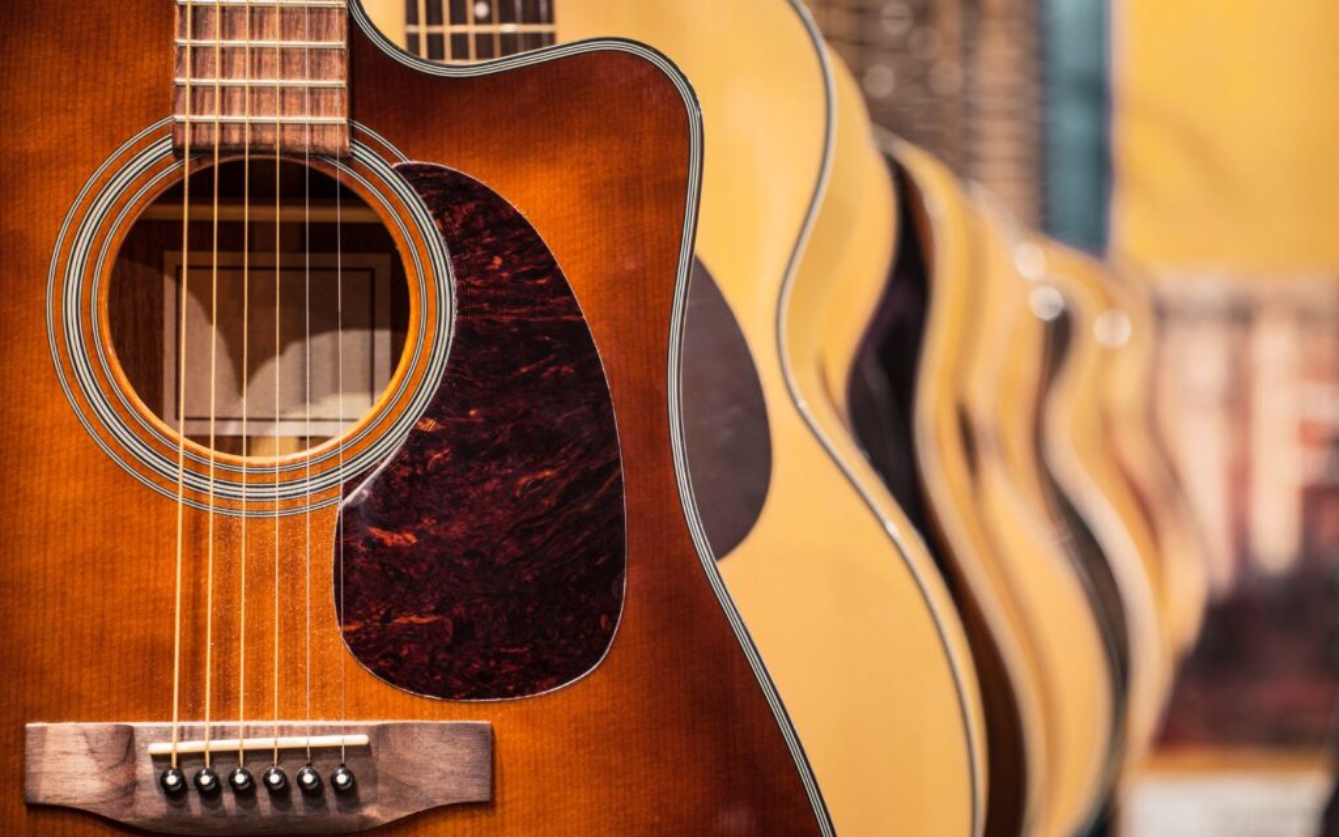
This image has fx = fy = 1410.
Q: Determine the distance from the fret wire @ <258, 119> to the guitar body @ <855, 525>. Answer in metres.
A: 0.246m
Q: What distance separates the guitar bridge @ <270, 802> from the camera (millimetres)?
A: 458mm
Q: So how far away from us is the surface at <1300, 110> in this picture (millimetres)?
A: 522mm
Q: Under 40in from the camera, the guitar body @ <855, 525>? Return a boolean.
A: True
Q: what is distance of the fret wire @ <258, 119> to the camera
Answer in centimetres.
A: 47.3cm
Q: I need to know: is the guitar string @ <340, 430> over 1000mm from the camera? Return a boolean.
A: False
